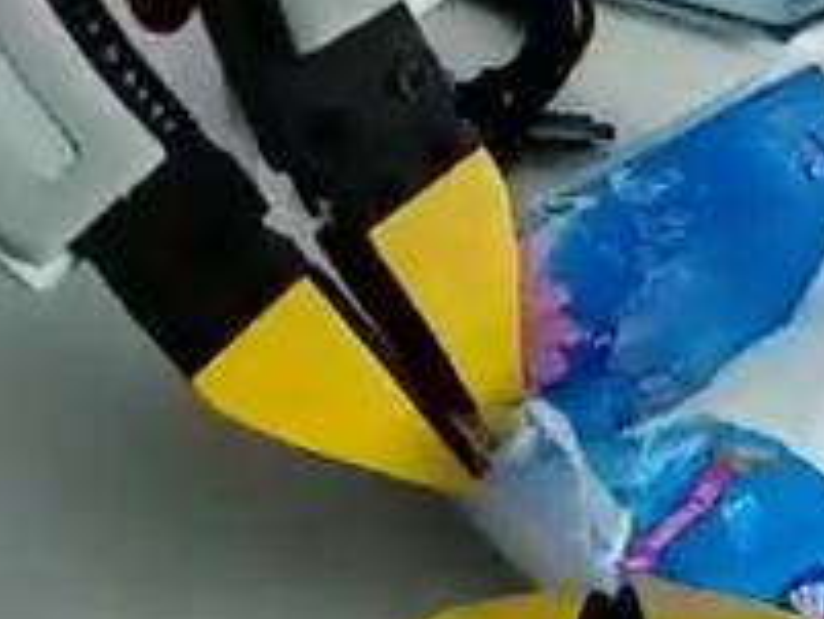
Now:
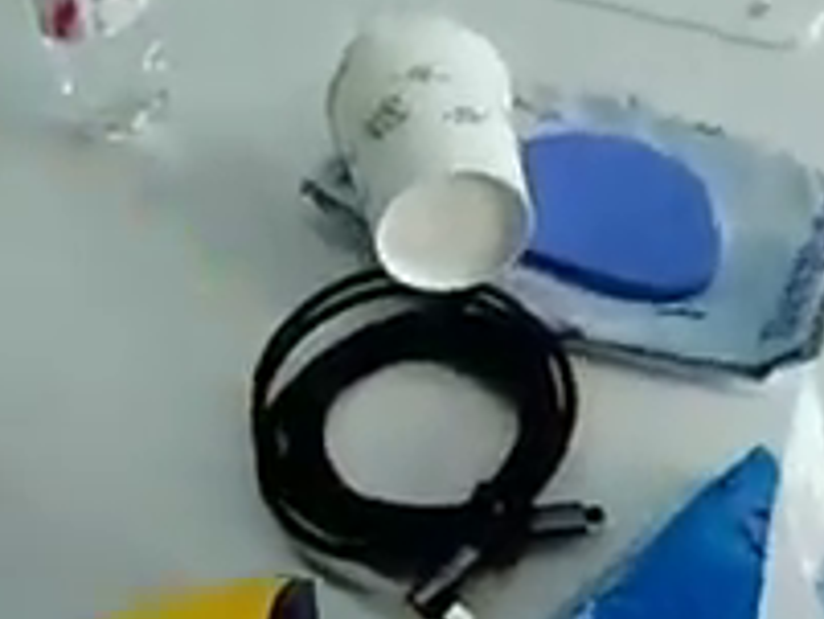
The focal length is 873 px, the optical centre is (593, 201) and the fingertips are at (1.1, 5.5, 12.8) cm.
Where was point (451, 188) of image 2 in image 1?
out of view
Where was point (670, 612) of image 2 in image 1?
[708, 203]
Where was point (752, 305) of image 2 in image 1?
out of view
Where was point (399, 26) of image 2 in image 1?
out of view
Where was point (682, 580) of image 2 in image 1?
[721, 177]
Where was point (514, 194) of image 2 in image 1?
out of view
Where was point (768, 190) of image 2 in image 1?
out of view
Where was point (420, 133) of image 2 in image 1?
out of view
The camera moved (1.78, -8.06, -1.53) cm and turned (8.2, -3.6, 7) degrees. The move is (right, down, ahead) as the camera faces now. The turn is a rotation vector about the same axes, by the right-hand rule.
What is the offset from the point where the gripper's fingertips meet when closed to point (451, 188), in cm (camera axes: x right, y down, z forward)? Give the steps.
Match in image 1: out of view, so can't triangulate
Estimated depth ≈ 27.8 cm
Right of the camera = (x - centre x) × depth / focal length = (451 - 593) × 27.8 / 873 = -4.5 cm
Down from the camera = (y - centre y) × depth / focal length = (188 - 201) × 27.8 / 873 = -0.4 cm
Offset = (right, down, depth) - fingertips = (-4.5, -0.4, 27.8) - (1.1, 5.5, 12.8) = (-5.6, -5.9, 15.0) cm
Between the fingers? no
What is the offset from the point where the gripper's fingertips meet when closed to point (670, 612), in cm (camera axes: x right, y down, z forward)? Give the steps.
Match in image 1: (708, 203)
Lens distortion: too large to triangulate
Estimated depth ≈ 20.8 cm
Right of the camera ≈ 2.0 cm
Down from the camera ≈ 10.7 cm
Offset = (right, down, depth) - fingertips = (2.0, 10.7, 20.8) - (1.1, 5.5, 12.8) = (0.9, 5.2, 8.0) cm
Between the fingers? no
